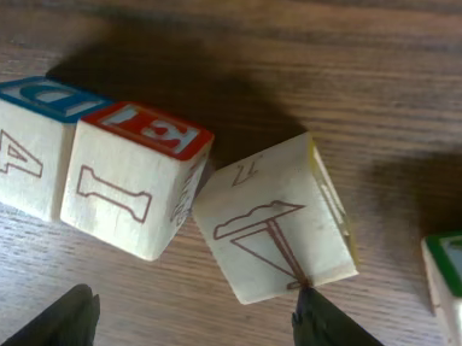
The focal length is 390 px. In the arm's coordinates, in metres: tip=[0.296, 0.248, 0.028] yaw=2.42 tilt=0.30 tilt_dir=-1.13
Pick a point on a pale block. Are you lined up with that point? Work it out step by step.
Pale block: at (139, 157)
Where the gripper would land: (224, 234)
Offset right in the picture ≈ -0.016 m
Offset up in the picture ≈ 0.034 m
Picture right, in the arm's axes = (cos(yaw), sin(yaw)) = (cos(2.42), sin(2.42)) = (-0.751, 0.661)
Picture up, in the arm's axes = (-sin(yaw), cos(yaw)) = (-0.661, -0.751)
Move = offset right × picture right + offset up × picture up = -0.016 × (-0.751, 0.661) + 0.034 × (-0.661, -0.751) = (-0.010, -0.036) m
Goal = tip + move = (0.296, 0.248) + (-0.010, -0.036) = (0.286, 0.212) m
Length of the move = √((-0.010)² + (-0.036)²) = 0.037 m
Lined up (within 0.02 m)? 0.037 ≥ 0.02, so no
